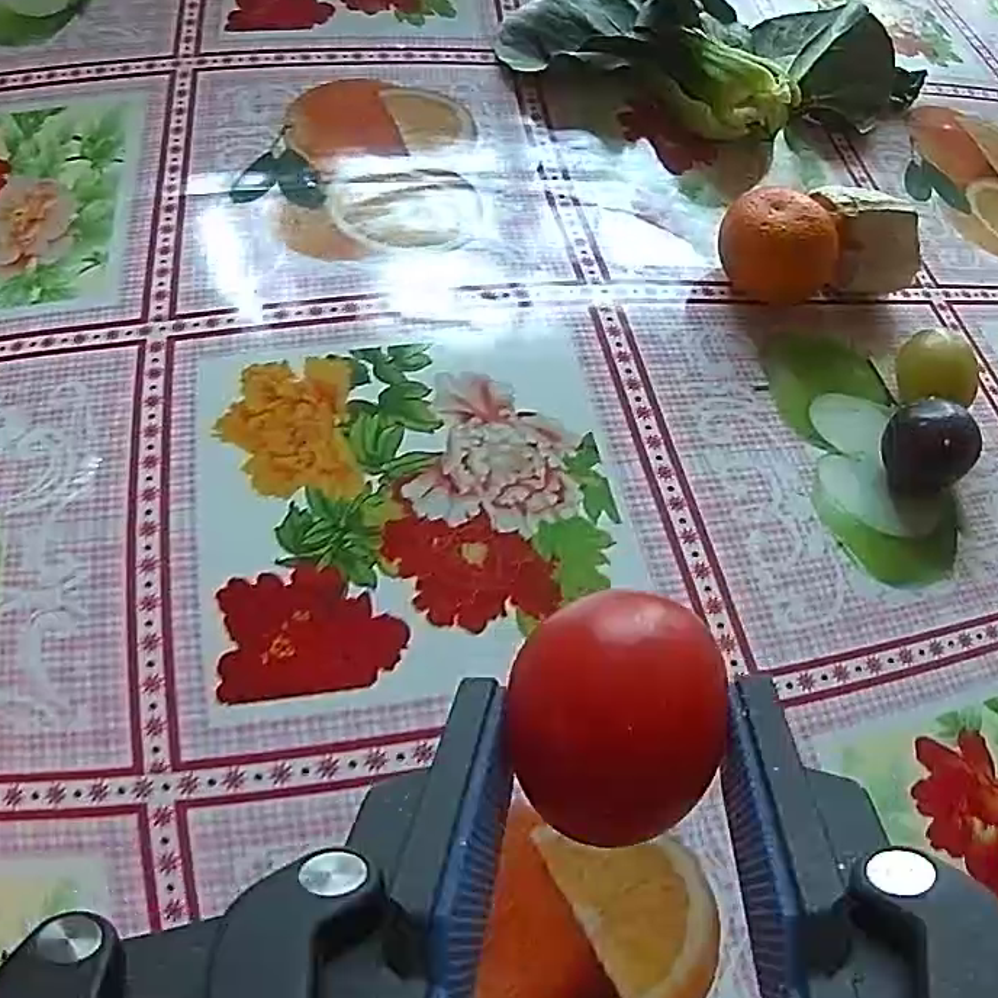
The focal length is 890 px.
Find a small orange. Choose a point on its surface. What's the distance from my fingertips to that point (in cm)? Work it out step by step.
Where the fingertips would meet: at (610, 705), depth ≈ 13.1 cm
Small orange: at (782, 245), depth ≈ 24.9 cm
Ahead = object depth − fingertip depth = 24.9 − 13.1 = 11.8 cm
Right of the fingertips ≈ 4.9 cm
Down from the fingertips ≈ -10.0 cm
Straight-line distance = √(ahead² + right² + down²) = √(11.8² + 4.9² + (-10.0)²) = 16.2 cm
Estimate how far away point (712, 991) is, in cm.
15.0
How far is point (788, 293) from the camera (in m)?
0.258
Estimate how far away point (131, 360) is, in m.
0.207
